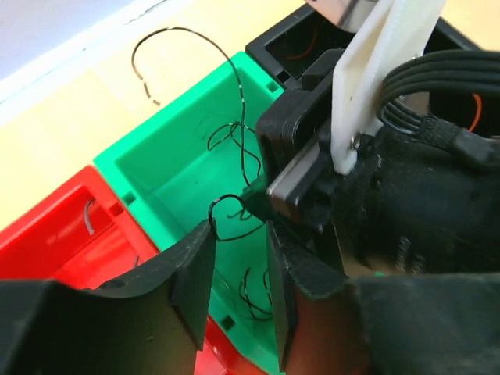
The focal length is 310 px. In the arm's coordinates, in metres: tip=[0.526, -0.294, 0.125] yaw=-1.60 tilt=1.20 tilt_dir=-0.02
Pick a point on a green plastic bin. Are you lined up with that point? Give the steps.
Green plastic bin: at (160, 168)
Going straight down, the gripper lands at: (247, 250)
Gap right in the image ≈ -0.064 m
Gap up in the image ≈ 0.056 m
Image right, in the arm's axes = (cos(yaw), sin(yaw)) = (cos(-1.60), sin(-1.60)) = (-0.029, -1.000)
Image up, in the arm's axes = (-sin(yaw), cos(yaw)) = (1.000, -0.029)
Move = gap right × image right + gap up × image up = -0.064 × (-0.029, -1.000) + 0.056 × (1.000, -0.029) = (0.058, 0.062) m
New position = tip + move = (0.526, -0.294) + (0.058, 0.062) = (0.584, -0.232) m
Length of the move = √(0.058² + 0.062²) = 0.085 m
Lined up (within 0.02 m)? 0.085 ≥ 0.02, so no
